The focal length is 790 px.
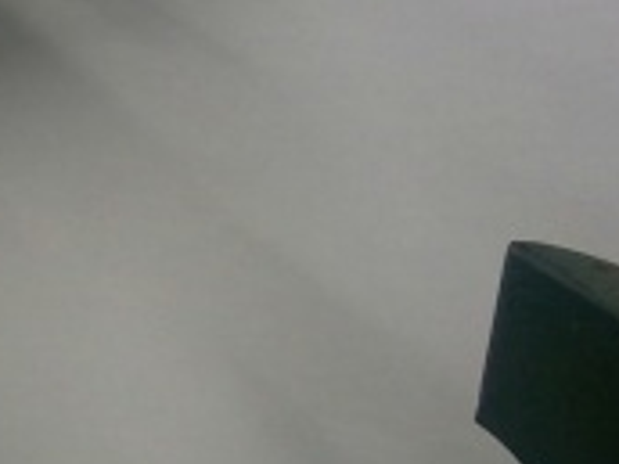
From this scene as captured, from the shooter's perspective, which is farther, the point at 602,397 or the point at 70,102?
the point at 70,102

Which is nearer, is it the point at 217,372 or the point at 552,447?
the point at 552,447

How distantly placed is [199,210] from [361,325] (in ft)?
0.171

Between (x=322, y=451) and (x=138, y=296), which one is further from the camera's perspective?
(x=138, y=296)

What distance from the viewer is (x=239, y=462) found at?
6.54 inches

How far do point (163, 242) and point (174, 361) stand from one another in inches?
1.31

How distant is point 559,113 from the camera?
20.5cm

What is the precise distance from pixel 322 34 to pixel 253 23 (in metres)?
0.021

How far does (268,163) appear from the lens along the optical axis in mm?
207

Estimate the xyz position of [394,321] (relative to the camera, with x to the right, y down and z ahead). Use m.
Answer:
(0.018, 0.020, 0.180)

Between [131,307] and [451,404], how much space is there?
0.252ft

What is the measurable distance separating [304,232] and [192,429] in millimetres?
55

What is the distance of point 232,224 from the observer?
198 mm

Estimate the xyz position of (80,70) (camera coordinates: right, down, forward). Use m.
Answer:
(-0.069, -0.049, 0.234)

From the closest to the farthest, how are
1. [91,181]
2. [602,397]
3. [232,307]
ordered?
[602,397] < [232,307] < [91,181]

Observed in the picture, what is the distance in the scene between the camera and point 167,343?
183mm

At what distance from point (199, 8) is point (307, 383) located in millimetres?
125

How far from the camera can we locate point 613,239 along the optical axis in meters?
0.186

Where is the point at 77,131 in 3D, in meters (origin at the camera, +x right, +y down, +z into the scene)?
(-0.067, -0.029, 0.221)

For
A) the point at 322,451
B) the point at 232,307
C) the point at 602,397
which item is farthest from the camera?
the point at 232,307

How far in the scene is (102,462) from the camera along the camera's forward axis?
16.8cm

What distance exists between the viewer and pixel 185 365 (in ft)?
0.589

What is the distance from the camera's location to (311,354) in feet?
0.583
